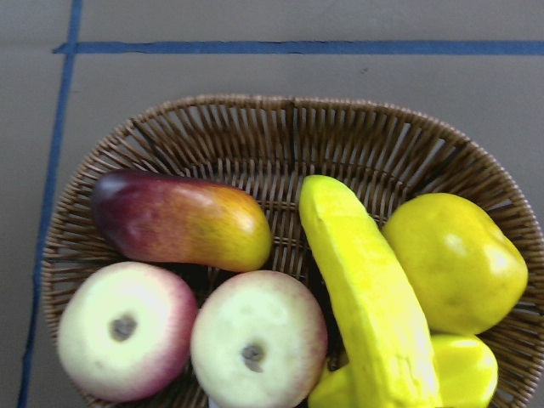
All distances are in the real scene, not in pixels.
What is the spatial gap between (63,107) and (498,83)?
1.091 feet

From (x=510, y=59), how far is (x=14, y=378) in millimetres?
443

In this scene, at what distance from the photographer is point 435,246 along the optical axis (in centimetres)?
19.5

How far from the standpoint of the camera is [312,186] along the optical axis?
0.785ft

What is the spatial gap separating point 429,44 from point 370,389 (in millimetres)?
232

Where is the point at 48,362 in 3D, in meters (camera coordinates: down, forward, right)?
(0.126, 0.310, -0.177)

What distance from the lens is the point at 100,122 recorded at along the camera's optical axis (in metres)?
0.32

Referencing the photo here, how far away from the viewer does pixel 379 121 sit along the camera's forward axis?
241 mm

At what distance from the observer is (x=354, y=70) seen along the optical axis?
286mm

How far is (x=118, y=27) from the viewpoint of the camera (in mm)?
322

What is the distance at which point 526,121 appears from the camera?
0.26 metres

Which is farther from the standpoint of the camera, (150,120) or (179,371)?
(150,120)

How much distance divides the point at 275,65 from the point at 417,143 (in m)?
0.12

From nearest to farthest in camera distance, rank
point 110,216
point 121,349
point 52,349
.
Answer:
point 121,349 < point 110,216 < point 52,349

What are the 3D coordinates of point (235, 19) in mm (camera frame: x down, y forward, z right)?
(-142, 305, -30)

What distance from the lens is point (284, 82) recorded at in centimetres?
29.4

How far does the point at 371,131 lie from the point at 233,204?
0.322ft

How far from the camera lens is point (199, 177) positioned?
29.1cm

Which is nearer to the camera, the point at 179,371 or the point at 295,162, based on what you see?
the point at 179,371

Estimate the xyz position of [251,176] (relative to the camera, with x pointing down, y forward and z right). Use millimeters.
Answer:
(-19, 284, -16)

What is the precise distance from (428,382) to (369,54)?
21.8 cm

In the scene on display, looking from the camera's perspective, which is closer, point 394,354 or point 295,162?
point 394,354

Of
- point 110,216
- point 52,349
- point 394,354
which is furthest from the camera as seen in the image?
point 52,349
